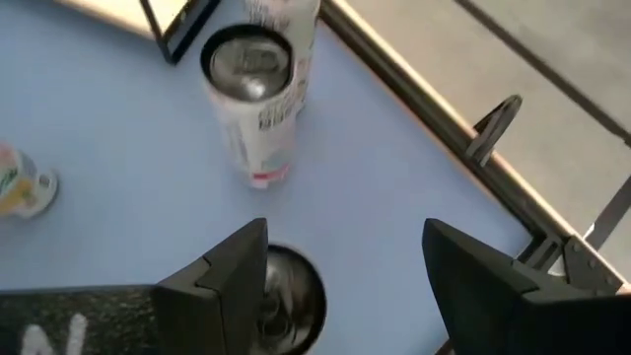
Question: Does the end effector need a leftward or rightward shift to align with the neighbour can @ <27, 182>?
Answer: left

Question: if the hand moves 72 mm straight ahead, does it still fall short of the neighbour can @ <27, 182>
Answer: yep

